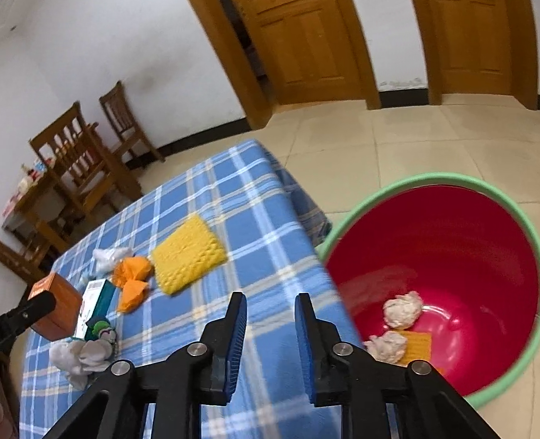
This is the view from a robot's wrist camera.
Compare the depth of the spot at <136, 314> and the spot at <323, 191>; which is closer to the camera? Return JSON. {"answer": "spot at <136, 314>"}
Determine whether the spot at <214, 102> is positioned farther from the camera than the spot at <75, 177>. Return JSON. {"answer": true}
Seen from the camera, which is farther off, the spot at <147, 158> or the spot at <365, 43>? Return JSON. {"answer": "spot at <147, 158>"}
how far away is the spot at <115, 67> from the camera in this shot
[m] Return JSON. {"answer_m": 1.65}
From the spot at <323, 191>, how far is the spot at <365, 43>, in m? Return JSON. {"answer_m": 1.02}
